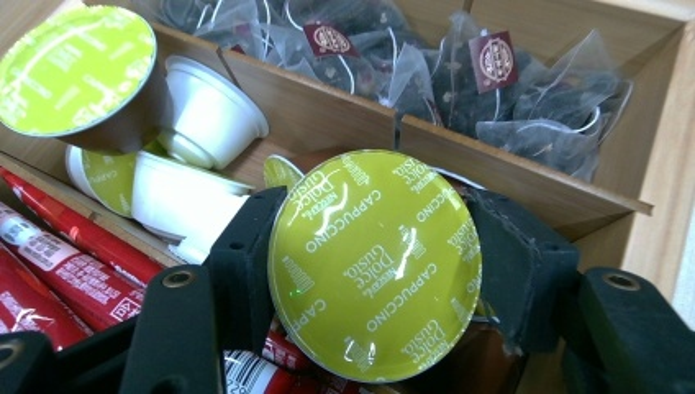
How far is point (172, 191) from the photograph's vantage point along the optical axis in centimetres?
13.2

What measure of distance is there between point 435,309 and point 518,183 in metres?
0.055

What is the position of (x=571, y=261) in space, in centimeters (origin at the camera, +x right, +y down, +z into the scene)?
(4.2, 1.2, 6.6)

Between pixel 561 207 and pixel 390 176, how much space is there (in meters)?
0.064

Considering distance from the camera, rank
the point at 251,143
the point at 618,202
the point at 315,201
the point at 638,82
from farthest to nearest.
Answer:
1. the point at 251,143
2. the point at 638,82
3. the point at 618,202
4. the point at 315,201

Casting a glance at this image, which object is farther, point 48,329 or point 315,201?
point 48,329

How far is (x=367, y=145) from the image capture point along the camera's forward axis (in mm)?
134

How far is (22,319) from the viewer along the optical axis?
93 millimetres

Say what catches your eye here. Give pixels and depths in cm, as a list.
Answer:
- green-lidded coffee capsule (374, 265): 7.0 cm

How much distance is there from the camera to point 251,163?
0.177m

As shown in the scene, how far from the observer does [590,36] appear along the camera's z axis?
0.401 feet

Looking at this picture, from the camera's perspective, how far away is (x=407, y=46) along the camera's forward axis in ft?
0.417

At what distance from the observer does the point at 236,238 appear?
0.233 feet

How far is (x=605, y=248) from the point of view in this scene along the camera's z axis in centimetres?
9.7

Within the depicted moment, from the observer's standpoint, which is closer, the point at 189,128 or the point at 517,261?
the point at 517,261

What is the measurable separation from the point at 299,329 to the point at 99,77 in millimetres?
101

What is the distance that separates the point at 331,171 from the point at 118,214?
111mm

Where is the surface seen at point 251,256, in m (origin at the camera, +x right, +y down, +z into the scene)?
(-0.018, 0.011, 0.067)
